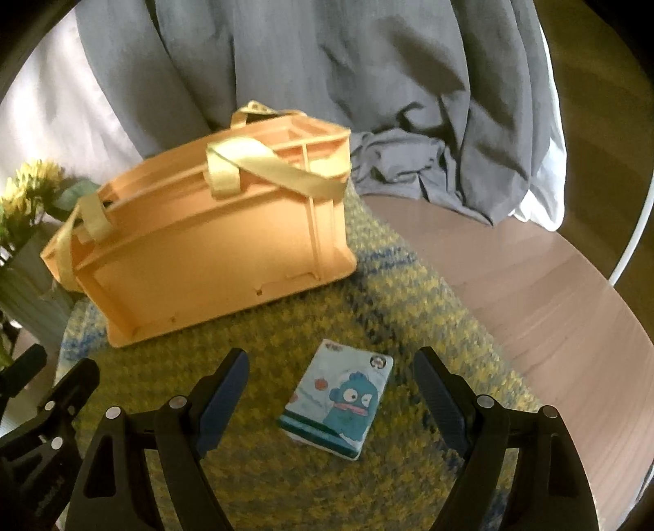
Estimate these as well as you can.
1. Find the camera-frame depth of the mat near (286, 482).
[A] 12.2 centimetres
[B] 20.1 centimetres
[A] 12.2 centimetres
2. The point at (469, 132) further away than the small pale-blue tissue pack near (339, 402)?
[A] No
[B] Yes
[B] Yes
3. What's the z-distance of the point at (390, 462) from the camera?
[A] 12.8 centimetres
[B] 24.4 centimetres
[A] 12.8 centimetres
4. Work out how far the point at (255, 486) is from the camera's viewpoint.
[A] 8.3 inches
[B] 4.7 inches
[B] 4.7 inches
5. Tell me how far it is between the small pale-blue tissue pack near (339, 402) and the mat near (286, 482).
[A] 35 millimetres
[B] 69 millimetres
[B] 69 millimetres
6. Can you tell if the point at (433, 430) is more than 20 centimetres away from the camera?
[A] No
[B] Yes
[A] No
